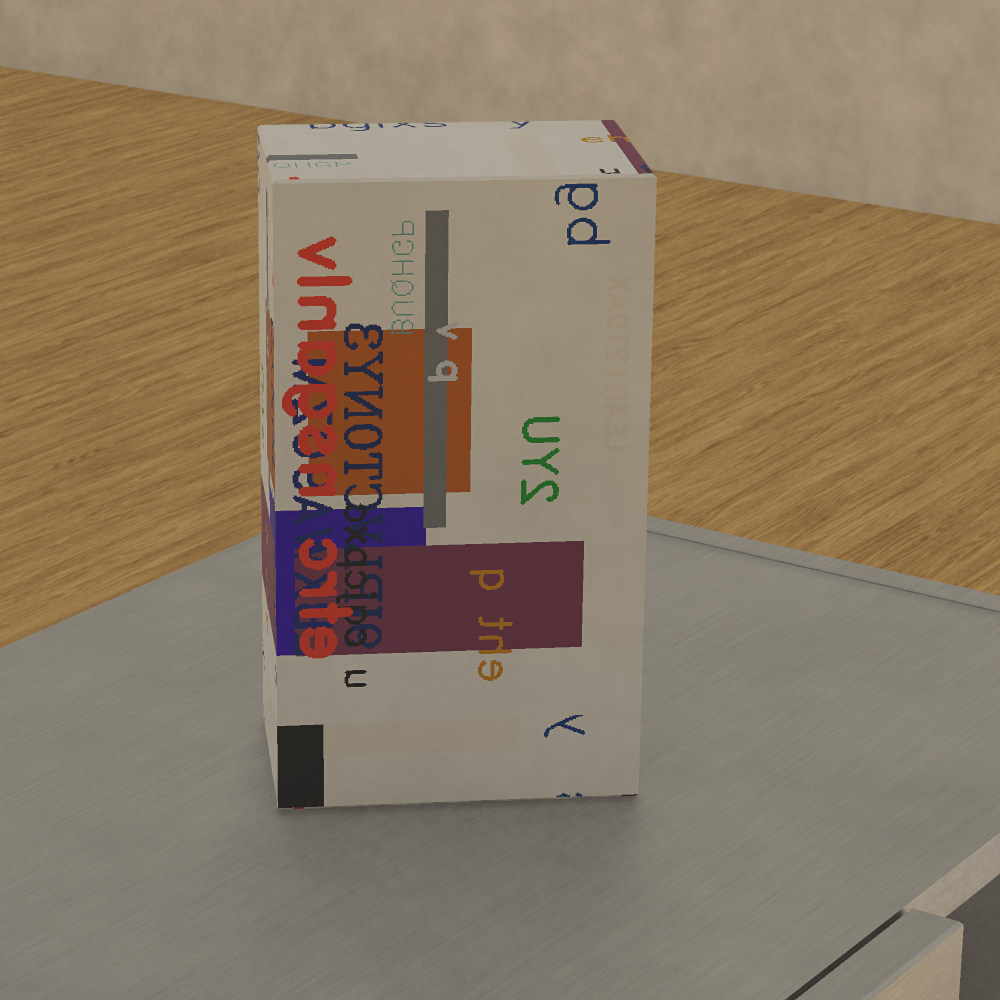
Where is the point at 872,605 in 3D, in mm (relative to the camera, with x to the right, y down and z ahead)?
(110, 31, 985)

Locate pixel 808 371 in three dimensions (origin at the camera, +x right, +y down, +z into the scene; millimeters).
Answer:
(320, -133, 3447)

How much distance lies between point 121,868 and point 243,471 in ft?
7.590

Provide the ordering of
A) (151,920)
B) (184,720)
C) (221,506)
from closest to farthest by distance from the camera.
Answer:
(151,920), (184,720), (221,506)

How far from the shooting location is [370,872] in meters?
0.806

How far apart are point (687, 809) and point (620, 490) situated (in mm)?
85

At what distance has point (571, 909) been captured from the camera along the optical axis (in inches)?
31.04

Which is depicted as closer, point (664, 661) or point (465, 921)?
point (465, 921)

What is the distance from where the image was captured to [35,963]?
29.85 inches

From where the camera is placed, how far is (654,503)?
119.73 inches

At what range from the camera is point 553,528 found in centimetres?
82.4

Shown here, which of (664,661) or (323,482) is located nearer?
(323,482)

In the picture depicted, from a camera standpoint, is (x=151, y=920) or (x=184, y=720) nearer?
(x=151, y=920)

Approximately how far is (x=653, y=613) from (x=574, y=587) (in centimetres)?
14.9

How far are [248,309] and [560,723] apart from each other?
9.277 ft

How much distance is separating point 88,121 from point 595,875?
12.502ft

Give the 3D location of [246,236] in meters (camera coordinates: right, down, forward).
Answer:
(-0.300, -0.312, 3.944)

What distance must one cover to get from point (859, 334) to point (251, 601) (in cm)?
264.9

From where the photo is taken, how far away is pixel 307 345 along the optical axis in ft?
2.627

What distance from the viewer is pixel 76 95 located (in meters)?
4.681

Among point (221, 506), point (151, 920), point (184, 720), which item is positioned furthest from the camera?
point (221, 506)

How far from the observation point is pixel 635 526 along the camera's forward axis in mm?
827

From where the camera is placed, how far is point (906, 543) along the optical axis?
116.03 inches
